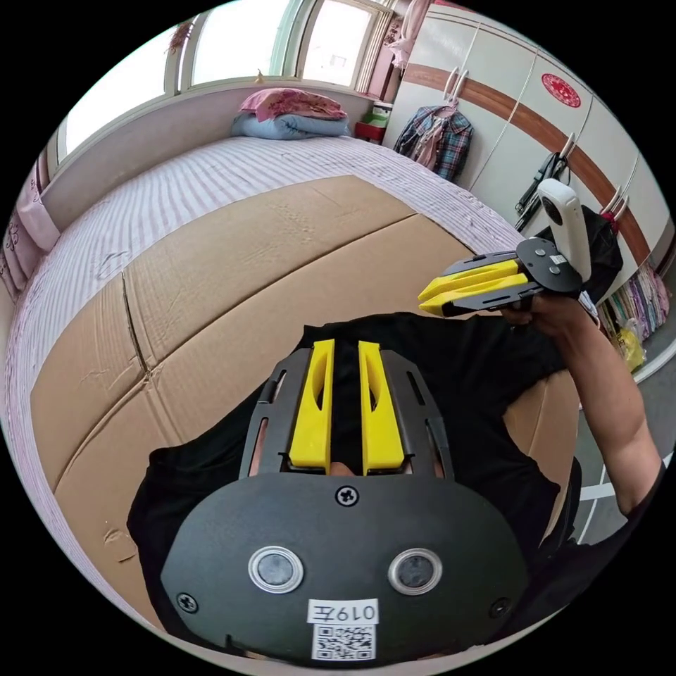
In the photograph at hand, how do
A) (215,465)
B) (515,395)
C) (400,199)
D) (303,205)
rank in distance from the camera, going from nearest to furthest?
(215,465)
(515,395)
(303,205)
(400,199)

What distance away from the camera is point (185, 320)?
10.77 inches

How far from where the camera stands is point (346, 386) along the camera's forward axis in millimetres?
271

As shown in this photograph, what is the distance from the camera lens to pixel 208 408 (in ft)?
0.756

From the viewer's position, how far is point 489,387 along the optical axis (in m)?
0.303

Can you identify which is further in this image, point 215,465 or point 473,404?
point 473,404

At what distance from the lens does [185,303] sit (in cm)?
28.5

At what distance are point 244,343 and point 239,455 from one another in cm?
15.9

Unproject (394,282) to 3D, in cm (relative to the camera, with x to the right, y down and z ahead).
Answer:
(10.9, -12.5, 38.5)

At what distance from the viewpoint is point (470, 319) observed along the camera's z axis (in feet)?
1.214

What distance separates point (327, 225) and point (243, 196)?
342mm

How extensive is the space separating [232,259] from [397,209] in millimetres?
513

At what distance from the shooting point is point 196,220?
0.366 metres

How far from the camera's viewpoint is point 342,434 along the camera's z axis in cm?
24.2

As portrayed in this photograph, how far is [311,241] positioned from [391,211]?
313mm

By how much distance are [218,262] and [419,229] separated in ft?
1.752

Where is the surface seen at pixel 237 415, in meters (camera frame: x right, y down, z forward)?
(-0.136, 0.094, 0.230)

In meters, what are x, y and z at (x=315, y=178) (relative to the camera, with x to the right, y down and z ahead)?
(-0.097, -0.631, 0.602)

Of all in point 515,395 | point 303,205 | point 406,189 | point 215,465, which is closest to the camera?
point 215,465

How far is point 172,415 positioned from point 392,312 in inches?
15.60

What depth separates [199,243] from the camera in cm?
34.0

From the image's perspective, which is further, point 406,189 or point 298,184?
point 406,189

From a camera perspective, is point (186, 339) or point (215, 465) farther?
point (186, 339)
